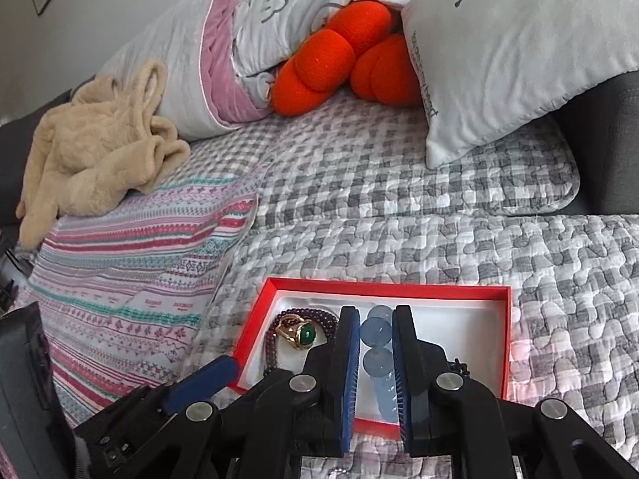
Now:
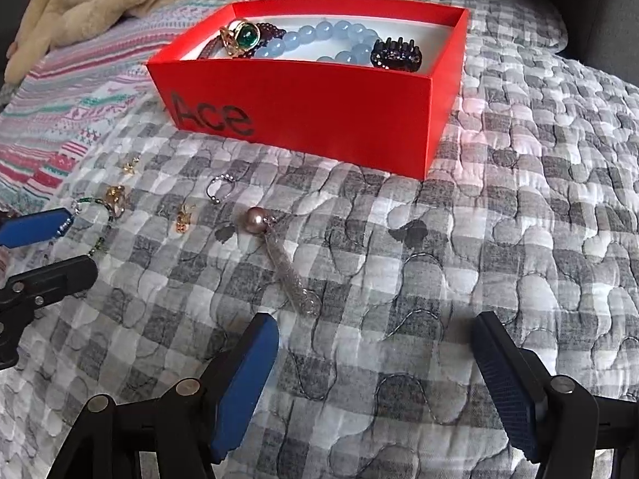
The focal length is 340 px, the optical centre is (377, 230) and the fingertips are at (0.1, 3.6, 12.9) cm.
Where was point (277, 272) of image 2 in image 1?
out of view
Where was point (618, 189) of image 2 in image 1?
out of view
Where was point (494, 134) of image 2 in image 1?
[542, 380]
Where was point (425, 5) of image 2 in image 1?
[471, 287]
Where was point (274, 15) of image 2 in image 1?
[320, 293]
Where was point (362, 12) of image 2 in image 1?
[411, 293]
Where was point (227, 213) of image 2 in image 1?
out of view
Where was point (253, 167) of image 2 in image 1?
[358, 458]
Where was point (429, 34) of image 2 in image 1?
[480, 320]
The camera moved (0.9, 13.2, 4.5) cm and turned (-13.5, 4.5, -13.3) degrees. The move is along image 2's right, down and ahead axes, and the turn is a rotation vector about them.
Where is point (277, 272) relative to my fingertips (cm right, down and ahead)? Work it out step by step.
Match in image 1: out of view, so can't triangulate
Depth: about 13.6 cm
Right of the camera: about -4.2 cm
Down from the camera: about 1.7 cm
Offset = (right, down, depth) - fingertips = (-4.2, 1.7, 13.6) - (0.1, 3.6, 12.9) = (-4.3, -1.9, 0.7) cm
Between the fingers? maybe
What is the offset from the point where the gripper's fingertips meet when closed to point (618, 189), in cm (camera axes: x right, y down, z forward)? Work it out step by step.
Match in image 1: out of view, so can't triangulate
Depth: about 15.7 cm
Right of the camera: about 13.7 cm
Down from the camera: about -2.3 cm
Offset = (right, down, depth) - fingertips = (13.7, -2.3, 15.7) - (0.1, 3.6, 12.9) = (13.6, -5.9, 2.8) cm
Between the fingers? no
